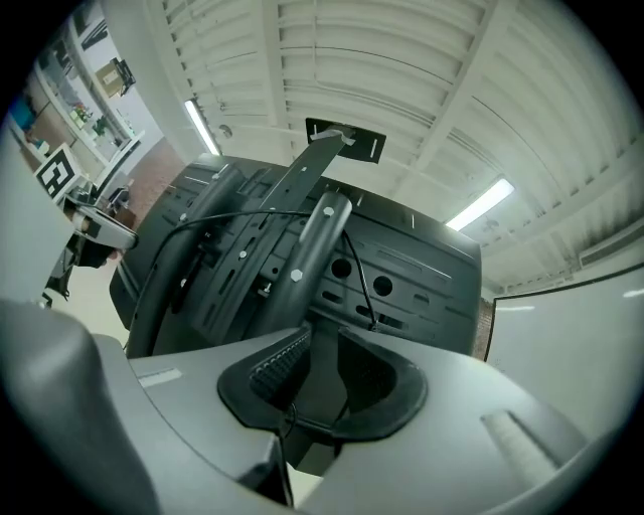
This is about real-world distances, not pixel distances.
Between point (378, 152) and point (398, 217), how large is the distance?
22.2cm

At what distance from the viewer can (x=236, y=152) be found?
185.7cm

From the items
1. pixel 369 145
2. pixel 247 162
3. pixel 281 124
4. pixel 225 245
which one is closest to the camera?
pixel 225 245

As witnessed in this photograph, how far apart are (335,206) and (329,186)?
0.257 meters

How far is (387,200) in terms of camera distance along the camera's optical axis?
16.23 inches

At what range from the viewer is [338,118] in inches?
46.91

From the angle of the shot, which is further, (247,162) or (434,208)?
(434,208)

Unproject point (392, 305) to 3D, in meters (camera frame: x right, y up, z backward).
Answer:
(0.100, -0.072, -0.202)

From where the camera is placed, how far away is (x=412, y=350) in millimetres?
65

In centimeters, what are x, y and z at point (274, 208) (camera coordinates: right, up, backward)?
(-8.6, 8.1, -25.0)

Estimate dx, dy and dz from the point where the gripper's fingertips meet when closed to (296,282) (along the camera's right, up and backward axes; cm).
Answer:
(-2.3, 2.4, -5.5)

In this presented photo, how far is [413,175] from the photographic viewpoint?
1.295 metres

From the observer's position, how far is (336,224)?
0.632 ft

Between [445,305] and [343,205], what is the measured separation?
0.227 m

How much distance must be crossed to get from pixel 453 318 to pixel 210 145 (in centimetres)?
270.3

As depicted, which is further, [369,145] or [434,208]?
[434,208]

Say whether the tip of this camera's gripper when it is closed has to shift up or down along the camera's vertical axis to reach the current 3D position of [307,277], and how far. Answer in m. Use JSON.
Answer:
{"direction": "up", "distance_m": 0.029}

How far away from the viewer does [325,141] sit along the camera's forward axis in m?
0.321

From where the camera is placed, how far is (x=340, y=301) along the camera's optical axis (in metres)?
0.204

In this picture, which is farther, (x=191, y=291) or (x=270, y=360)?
(x=191, y=291)

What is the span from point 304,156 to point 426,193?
1675mm

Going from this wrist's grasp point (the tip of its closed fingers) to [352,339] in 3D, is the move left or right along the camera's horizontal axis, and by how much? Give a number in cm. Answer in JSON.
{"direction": "right", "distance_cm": 2.6}

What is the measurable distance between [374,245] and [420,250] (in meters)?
0.180

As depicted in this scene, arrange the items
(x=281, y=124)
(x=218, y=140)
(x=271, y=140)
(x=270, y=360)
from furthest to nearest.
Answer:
(x=218, y=140) > (x=271, y=140) > (x=281, y=124) > (x=270, y=360)

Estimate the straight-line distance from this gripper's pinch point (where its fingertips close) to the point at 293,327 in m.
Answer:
0.061

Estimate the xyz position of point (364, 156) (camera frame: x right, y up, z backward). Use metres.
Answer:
(0.134, 0.324, -0.437)

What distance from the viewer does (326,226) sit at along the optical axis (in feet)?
0.616
